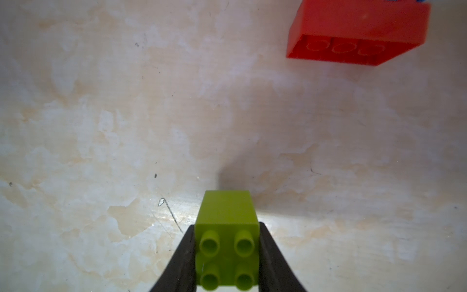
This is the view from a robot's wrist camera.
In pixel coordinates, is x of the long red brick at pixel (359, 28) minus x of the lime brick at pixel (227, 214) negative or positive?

positive

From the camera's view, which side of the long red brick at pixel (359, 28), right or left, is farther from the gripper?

right

